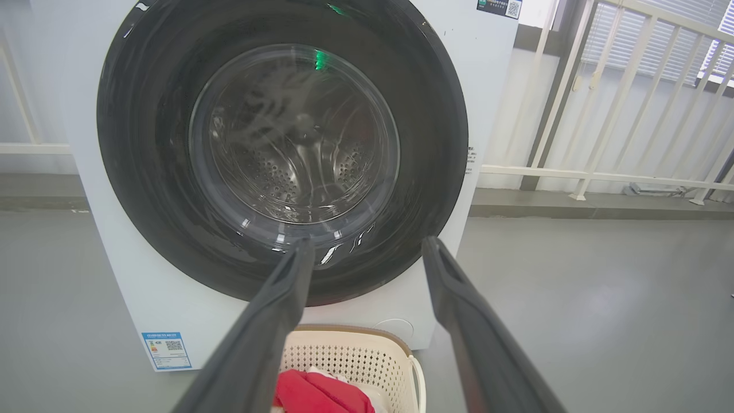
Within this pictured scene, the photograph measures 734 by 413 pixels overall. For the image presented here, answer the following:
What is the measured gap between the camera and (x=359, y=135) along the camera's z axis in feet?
1.41

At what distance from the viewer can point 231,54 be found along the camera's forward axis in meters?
0.33

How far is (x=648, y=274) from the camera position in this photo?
1038 millimetres

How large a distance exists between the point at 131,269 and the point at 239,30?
0.40 meters

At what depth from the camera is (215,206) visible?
1.399 ft

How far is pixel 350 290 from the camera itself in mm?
464

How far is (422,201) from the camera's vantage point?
0.43 metres

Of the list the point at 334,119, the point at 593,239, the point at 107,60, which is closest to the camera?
the point at 107,60

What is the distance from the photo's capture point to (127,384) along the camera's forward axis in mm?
524

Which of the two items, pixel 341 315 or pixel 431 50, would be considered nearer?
pixel 431 50

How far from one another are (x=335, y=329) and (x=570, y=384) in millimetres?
551

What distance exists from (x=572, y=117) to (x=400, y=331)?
1.53 meters

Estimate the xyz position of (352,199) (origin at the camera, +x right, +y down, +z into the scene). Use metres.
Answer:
(-0.023, 0.001, 0.482)

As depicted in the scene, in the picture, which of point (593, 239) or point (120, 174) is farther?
point (593, 239)

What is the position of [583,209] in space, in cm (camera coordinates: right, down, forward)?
(116.5, 5.0, 147.0)

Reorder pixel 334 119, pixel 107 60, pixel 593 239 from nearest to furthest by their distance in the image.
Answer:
pixel 107 60, pixel 334 119, pixel 593 239

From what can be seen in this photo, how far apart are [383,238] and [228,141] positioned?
11.03 inches

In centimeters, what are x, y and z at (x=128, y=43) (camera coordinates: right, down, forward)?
(-25.1, -16.5, 28.0)

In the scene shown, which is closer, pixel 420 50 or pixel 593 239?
pixel 420 50

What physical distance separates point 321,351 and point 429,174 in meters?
0.40

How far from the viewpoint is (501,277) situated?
96.2 centimetres

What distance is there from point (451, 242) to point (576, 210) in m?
1.36

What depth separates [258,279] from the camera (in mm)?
438
